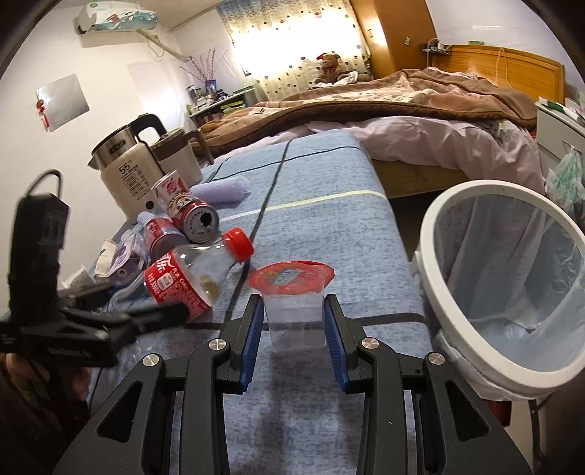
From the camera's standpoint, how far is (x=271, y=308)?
11.3cm

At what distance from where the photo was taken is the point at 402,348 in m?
0.115

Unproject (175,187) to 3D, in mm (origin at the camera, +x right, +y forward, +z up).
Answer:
(-192, 331, 97)

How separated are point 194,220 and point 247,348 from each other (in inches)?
8.23

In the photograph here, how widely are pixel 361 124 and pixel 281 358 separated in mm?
641

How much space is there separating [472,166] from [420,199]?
0.235 metres

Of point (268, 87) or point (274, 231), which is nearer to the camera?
point (274, 231)

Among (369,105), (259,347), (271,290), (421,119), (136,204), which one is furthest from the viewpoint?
(369,105)

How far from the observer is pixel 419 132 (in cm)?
49.0

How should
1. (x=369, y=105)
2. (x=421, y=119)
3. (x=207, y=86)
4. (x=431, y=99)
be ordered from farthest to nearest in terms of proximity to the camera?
(x=207, y=86), (x=431, y=99), (x=369, y=105), (x=421, y=119)

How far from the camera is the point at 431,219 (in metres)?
0.179

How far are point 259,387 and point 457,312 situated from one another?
13.7 centimetres

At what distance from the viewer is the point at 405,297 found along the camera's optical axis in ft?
0.459

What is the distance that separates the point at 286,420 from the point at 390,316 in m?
0.093

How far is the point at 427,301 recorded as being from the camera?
0.462ft

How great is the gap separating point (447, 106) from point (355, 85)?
116.9 centimetres

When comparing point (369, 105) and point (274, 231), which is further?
point (369, 105)

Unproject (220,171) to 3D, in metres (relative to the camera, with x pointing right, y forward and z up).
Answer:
(-0.151, 0.449, 0.160)

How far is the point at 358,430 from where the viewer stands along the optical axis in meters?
0.088

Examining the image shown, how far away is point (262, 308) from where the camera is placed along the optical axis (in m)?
0.112

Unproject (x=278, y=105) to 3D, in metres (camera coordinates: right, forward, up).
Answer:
(-0.094, 1.397, 1.013)

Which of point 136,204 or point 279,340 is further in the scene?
point 136,204

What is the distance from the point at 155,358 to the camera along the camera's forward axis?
0.210 feet
